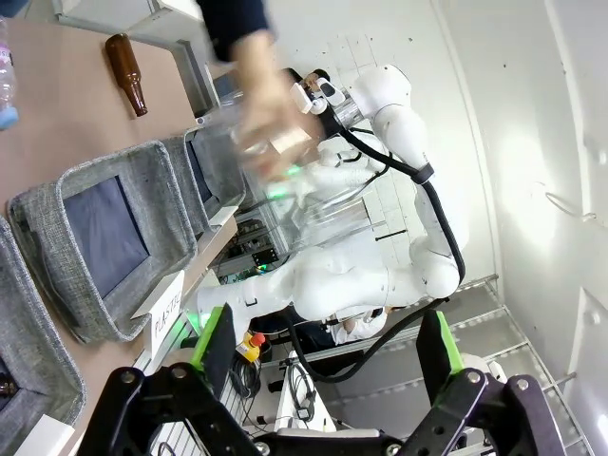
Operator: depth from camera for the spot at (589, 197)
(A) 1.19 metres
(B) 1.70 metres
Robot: (B) 1.70 metres
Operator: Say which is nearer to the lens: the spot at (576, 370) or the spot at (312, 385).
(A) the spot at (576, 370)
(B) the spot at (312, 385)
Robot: (B) the spot at (312, 385)
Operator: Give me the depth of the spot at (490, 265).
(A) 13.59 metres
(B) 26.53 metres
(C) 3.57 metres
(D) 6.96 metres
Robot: (C) 3.57 metres
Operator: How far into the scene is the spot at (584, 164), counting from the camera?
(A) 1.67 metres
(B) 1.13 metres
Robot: (A) 1.67 metres
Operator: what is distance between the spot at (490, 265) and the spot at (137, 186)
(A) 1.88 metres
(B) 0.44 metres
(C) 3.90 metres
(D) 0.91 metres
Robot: (C) 3.90 metres
